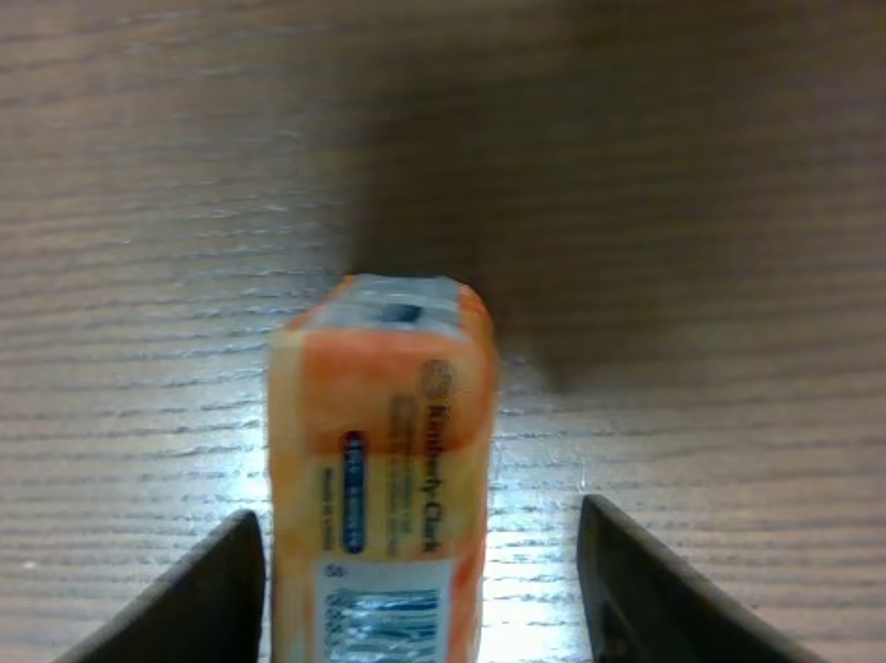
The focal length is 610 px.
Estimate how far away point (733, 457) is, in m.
0.119
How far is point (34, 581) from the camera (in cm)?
13.6
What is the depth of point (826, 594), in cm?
12.4
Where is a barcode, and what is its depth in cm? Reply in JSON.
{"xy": [381, 635], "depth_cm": 7.1}
